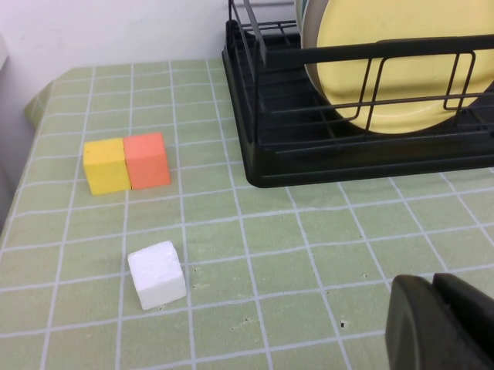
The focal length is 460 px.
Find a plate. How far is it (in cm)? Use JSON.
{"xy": [350, 22], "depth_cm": 45.1}
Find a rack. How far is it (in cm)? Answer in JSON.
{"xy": [296, 140], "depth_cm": 49.1}
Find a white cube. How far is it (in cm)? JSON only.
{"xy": [157, 273], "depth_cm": 35.1}
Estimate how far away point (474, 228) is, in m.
0.416
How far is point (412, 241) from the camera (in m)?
0.405
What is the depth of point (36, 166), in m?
0.505
